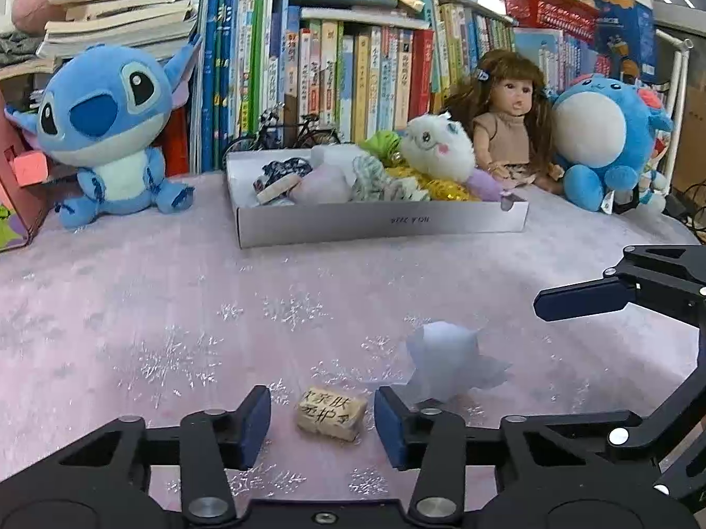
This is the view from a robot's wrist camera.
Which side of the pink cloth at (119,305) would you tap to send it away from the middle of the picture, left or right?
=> right
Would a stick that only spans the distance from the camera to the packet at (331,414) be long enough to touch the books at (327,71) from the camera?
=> no
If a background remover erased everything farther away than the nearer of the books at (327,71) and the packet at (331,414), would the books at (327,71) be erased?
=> yes
